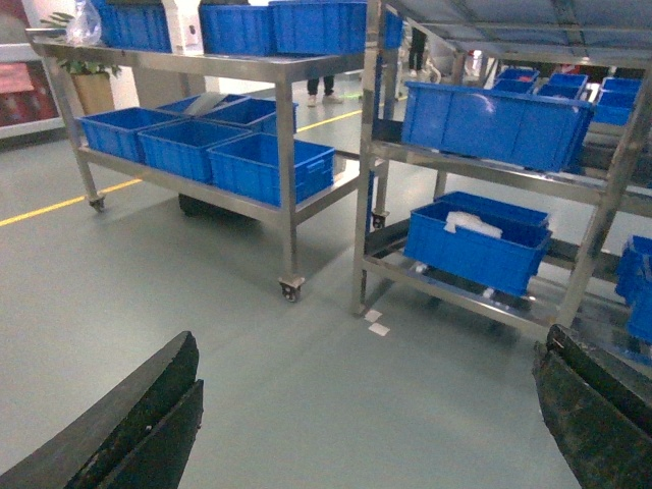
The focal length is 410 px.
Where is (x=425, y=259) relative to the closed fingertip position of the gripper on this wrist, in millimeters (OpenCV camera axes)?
(304, -10, 1354)

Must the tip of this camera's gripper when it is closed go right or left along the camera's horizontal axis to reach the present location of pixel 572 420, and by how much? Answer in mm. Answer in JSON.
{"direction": "right", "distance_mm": 42}

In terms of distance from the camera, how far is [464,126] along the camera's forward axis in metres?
1.144

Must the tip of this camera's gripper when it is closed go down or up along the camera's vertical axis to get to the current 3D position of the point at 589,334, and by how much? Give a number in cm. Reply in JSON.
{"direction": "down", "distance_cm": 24.8}

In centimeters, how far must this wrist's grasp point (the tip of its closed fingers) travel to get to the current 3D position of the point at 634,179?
107.4

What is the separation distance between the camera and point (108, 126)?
200.0cm

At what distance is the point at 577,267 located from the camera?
1.051 metres

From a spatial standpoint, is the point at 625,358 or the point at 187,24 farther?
the point at 187,24

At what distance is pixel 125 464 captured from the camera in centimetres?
7.4

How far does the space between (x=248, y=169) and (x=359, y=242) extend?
52.5 centimetres

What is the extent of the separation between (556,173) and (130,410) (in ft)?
3.857

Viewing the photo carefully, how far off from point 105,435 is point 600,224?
113.8 cm

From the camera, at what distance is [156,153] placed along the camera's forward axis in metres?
1.874

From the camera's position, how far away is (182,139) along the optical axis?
82.03 inches

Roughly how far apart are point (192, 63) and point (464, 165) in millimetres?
1062

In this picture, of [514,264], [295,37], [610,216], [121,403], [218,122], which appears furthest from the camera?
[218,122]

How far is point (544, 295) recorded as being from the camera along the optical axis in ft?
4.509

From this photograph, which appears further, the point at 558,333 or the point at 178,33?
the point at 178,33

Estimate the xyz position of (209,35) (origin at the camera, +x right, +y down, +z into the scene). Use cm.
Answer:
(-52.8, -91.9, 169.4)

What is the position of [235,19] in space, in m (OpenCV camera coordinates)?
(-0.395, -0.929, 1.600)

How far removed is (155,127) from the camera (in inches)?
77.98

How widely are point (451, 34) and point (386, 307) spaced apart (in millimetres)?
1034

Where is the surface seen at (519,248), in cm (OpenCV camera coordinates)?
(55.8, -2.4, 125.6)

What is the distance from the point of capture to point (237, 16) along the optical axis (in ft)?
5.210

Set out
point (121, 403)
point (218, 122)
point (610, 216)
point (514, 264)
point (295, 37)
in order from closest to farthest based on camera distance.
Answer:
point (121, 403) < point (610, 216) < point (514, 264) < point (295, 37) < point (218, 122)

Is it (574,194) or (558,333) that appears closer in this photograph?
(558,333)
